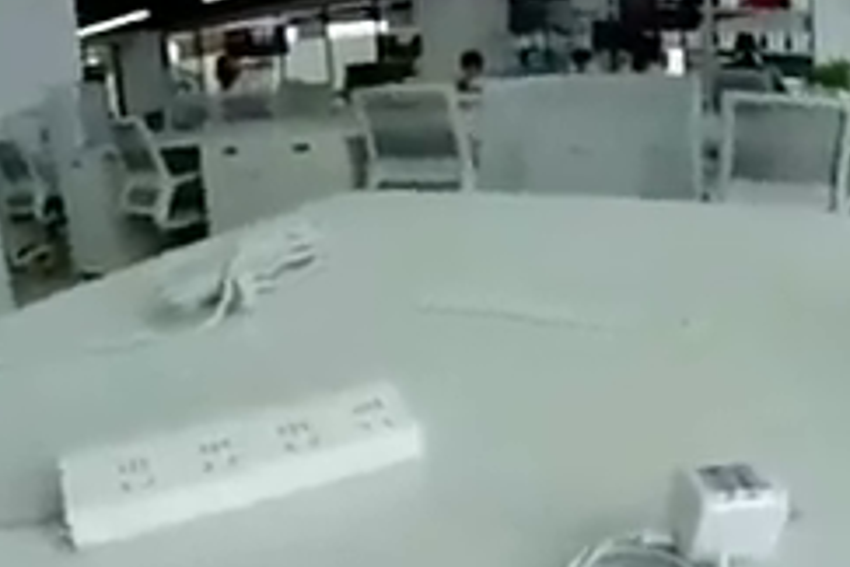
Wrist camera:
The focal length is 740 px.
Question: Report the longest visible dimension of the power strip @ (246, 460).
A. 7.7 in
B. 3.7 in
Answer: A. 7.7 in

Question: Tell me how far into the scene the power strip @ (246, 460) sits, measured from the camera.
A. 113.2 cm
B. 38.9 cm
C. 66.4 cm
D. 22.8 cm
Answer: B. 38.9 cm

